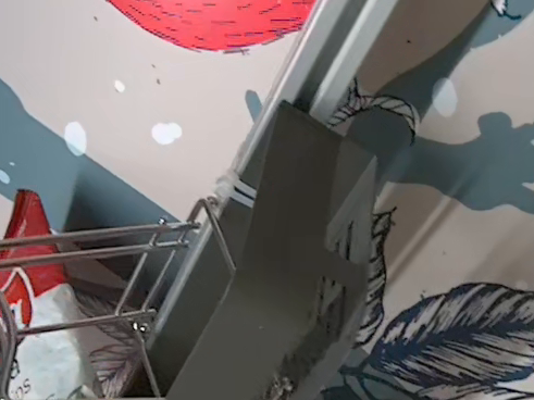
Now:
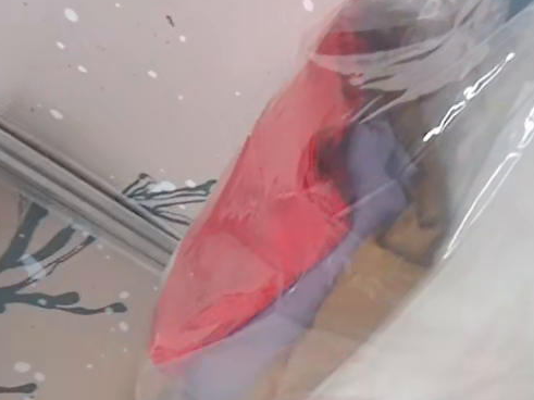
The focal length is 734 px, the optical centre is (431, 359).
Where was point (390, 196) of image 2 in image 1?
out of view
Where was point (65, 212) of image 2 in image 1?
out of view
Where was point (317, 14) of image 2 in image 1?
out of view
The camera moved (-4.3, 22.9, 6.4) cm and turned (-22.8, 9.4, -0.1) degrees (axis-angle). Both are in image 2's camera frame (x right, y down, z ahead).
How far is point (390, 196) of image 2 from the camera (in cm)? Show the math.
Match in image 1: out of view, so can't triangulate
Estimated depth ≈ 49.3 cm
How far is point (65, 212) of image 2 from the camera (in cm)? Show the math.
Match in image 1: out of view, so can't triangulate
Estimated depth ≈ 90.5 cm
